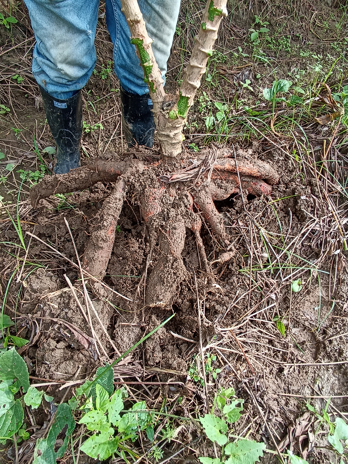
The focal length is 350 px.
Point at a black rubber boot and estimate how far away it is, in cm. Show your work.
Location: (65, 129)
Opposite edges: (62, 100), (68, 170)
Size in the image = √((68 - 62)² + (170 - 100)²) = 70 px
Actual size ≈ 23.0 cm
Distance from the camera = focal length · actual size / size in the image = 350 · 23.0 / 70 = 115.0 cm
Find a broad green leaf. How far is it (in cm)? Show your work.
Location: (133, 421)
Opposite edges: (124, 434), (145, 403)
Size in the image = √((145 - 124)² + (434 - 403)²) = 37 px
Actual size ≈ 8.0 cm
Distance from the camera = focal length · actual size / size in the image = 350 · 8.0 / 37 = 75.7 cm
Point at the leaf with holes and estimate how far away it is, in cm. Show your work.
Location: (100, 446)
Opposite edges: (80, 448), (117, 443)
Size in the image = √((117 - 80)² + (448 - 443)²) = 37 px
Actual size ≈ 7.4 cm
Distance from the camera = focal length · actual size / size in the image = 350 · 7.4 / 37 = 70.0 cm
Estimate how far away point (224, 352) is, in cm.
86.6
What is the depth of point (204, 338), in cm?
86.4
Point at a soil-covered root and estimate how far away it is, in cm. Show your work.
Location: (162, 210)
Opposite edges: (34, 204), (277, 180)
Size in the image = √((277 - 34)² + (204 - 180)²) = 244 px
Actual size ≈ 63.6 cm
Distance from the camera = focal length · actual size / size in the image = 350 · 63.6 / 244 = 91.2 cm
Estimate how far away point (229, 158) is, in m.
0.990
